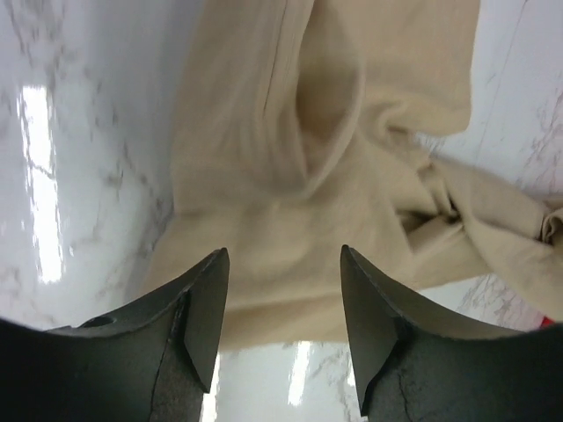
1. Tell me how much farther the gripper must advance to line up with the tan cloth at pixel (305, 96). In mm, please. No need to be exact.
98
2. Q: lateral offset of the tan cloth from the end effector's fingertips. In mm, please. No need to be exact.
13 right
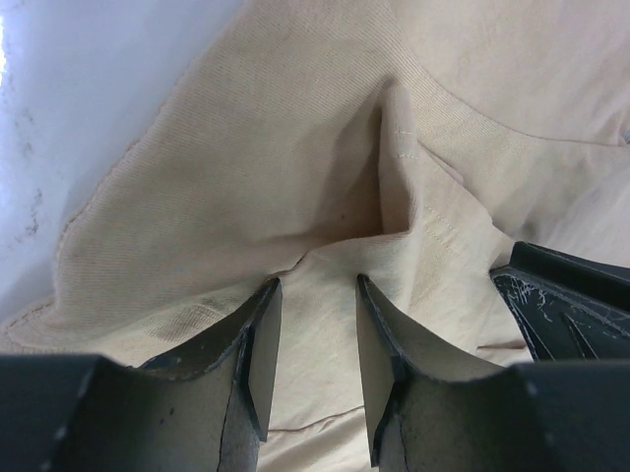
3. Tell me how much farther the gripper must advance to line up with the tan cloth at pixel (307, 156). In mm, please. No need to be exact.
20
